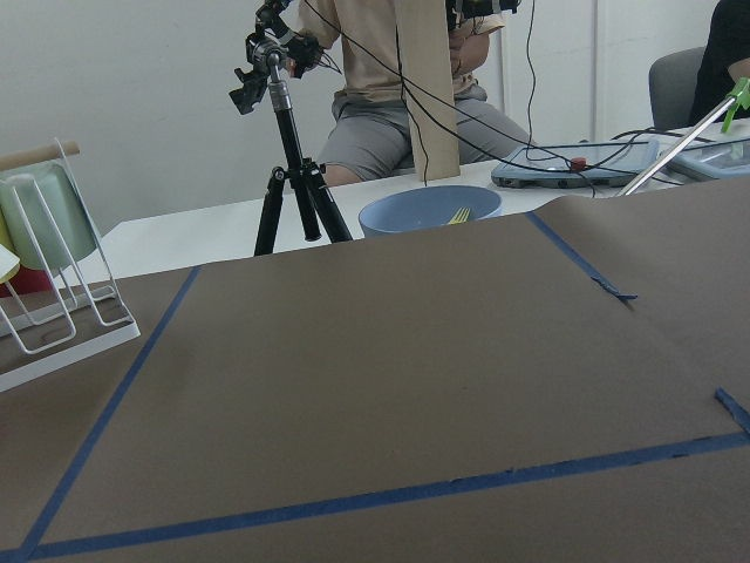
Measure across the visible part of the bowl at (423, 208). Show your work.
True span ~ 19.6 cm
Edges: (358, 219), (498, 195)
Apparent span = sqrt((498 - 358)**2 + (219 - 195)**2) = 142 px
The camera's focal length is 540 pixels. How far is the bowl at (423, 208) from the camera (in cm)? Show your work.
Distance from the camera = focal length * true span / apparent span = 540 * 19.6 / 142 = 74.5 cm
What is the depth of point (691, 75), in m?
1.587
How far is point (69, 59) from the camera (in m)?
2.182
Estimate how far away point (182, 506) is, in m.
0.308
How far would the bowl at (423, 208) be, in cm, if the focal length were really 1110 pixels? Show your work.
Distance from the camera = focal length * true span / apparent span = 1110 * 19.6 / 142 = 153.2 cm
